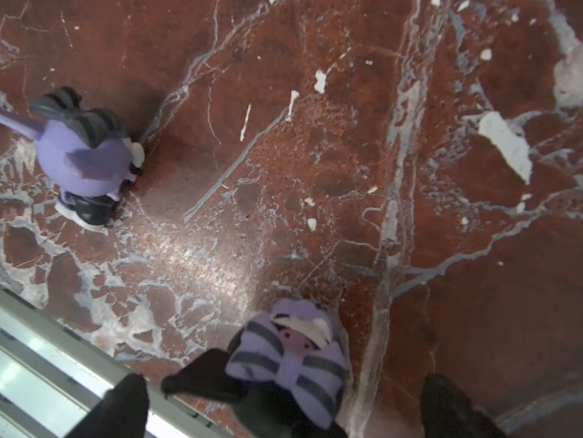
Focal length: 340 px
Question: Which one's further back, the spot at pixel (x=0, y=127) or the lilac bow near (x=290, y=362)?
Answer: The more distant is the spot at pixel (x=0, y=127).

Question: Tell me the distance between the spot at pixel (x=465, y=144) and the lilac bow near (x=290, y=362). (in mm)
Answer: It's about 98 mm.

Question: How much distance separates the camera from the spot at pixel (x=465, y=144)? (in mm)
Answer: 130 mm or so.

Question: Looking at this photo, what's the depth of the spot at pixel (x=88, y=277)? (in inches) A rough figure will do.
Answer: That's 7 in.

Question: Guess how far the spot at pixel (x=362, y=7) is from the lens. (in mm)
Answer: 133 mm from the camera.

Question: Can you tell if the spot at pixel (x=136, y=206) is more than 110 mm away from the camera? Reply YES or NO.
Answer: YES

